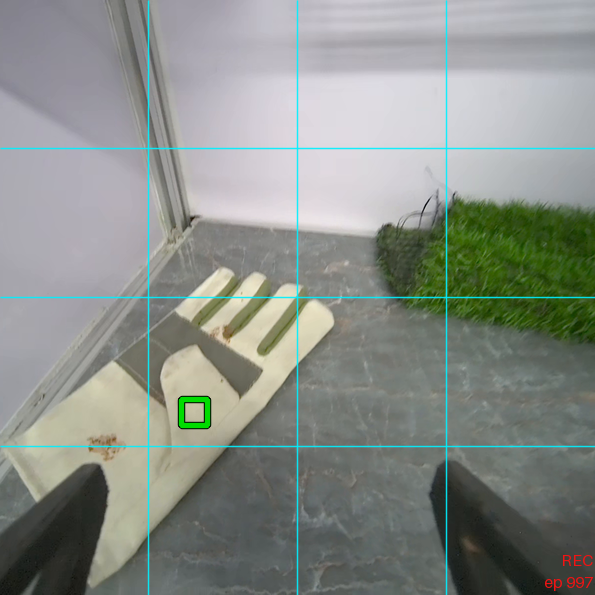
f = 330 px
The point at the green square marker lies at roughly 25.4 centimetres from the camera.
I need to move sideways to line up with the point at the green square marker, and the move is 5.1 centimetres left.
